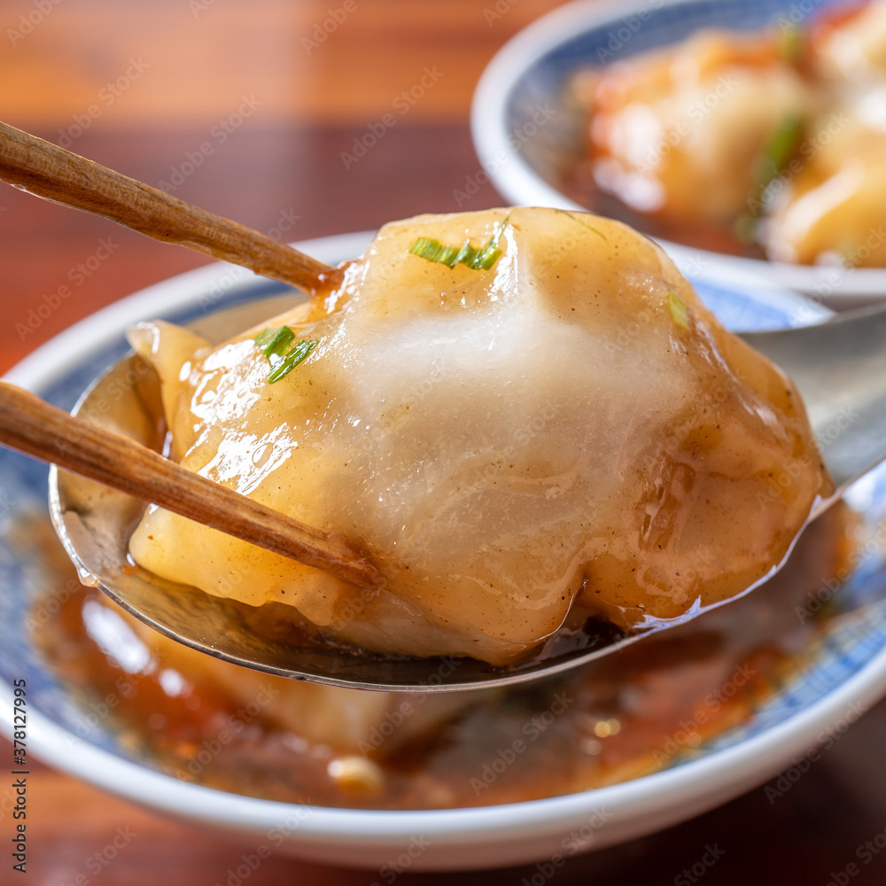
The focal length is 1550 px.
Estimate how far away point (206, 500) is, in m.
0.125
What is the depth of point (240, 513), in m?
0.126
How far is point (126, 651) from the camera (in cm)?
16.5
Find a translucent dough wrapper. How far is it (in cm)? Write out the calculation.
Pixel: (492, 442)
Opposite edges: (173, 447), (811, 437)
Apparent span = √((811 - 173)² + (447 - 437)²) = 638 px
Real span ≈ 5.6 cm
Depth = focal length × real span / apparent span = 1550 × 5.6 / 638 = 13.6 cm
